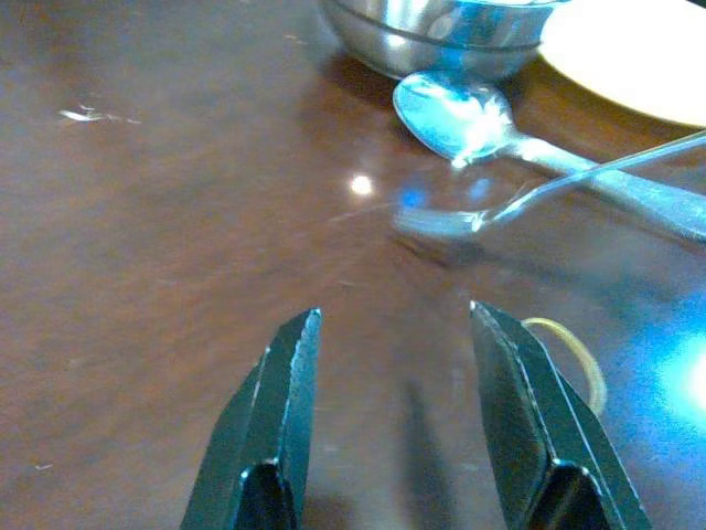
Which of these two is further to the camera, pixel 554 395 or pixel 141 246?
pixel 141 246

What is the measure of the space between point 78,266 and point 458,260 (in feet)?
0.49

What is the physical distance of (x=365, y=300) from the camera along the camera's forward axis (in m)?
0.17

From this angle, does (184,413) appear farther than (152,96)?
No

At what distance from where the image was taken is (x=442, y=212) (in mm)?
209

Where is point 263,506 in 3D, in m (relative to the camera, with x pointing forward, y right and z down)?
(0.069, -0.014, 0.037)

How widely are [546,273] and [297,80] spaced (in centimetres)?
17.0

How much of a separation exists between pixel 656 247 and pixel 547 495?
7.19 inches

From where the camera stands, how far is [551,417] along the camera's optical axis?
72 mm

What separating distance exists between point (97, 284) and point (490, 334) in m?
0.14

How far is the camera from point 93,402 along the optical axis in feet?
0.46

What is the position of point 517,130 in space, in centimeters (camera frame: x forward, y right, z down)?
(25.4, 9.1, -7.5)

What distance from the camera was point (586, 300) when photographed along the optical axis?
187 millimetres

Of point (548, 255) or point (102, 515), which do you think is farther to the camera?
point (548, 255)

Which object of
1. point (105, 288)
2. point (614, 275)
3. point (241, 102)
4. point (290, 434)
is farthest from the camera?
point (241, 102)

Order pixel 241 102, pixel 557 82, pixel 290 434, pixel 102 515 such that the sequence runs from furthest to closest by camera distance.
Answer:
pixel 557 82 → pixel 241 102 → pixel 102 515 → pixel 290 434

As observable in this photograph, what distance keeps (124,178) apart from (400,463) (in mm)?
163

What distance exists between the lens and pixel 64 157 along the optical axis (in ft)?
0.66

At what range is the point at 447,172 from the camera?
22.5 centimetres

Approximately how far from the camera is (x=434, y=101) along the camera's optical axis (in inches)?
9.34

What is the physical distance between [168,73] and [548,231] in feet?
0.71

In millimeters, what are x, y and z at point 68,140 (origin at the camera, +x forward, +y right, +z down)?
(207, -133, -56)

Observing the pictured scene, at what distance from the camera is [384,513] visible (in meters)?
0.13
